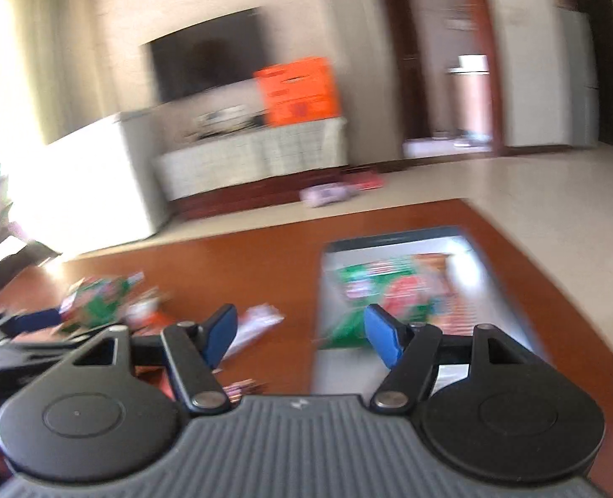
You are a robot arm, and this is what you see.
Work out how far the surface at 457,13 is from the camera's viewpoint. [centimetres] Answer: About 262.6 centimetres
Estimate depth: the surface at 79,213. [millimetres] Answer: About 1844 millimetres
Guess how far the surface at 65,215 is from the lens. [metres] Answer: About 1.845 metres
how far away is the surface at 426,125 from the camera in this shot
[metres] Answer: About 3.366 metres
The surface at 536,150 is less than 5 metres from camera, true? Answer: Yes
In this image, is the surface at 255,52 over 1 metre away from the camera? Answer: Yes
